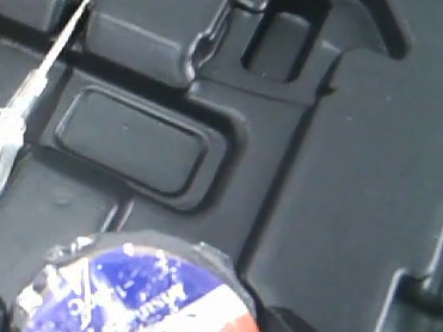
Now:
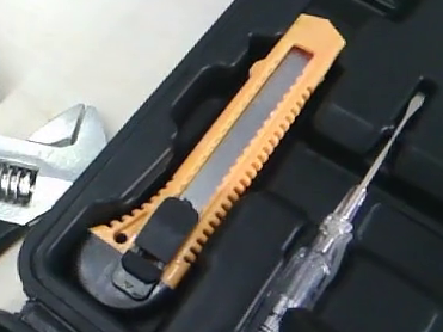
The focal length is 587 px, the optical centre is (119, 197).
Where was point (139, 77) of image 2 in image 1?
out of view
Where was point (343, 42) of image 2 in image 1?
out of view
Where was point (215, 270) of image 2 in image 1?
out of view
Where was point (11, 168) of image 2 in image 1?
out of view
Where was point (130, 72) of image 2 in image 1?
out of view
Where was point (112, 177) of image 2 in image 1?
out of view
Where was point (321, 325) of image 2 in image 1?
on the gripper
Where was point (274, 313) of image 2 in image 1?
out of view
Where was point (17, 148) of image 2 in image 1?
out of view
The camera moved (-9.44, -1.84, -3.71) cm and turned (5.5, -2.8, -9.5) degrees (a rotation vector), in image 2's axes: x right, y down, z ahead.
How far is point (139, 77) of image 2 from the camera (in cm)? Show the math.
In image 1: out of view, so can't triangulate
Estimated depth ≈ 25.7 cm
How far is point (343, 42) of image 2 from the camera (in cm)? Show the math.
In image 1: out of view, so can't triangulate
Estimated depth ≈ 23.3 cm
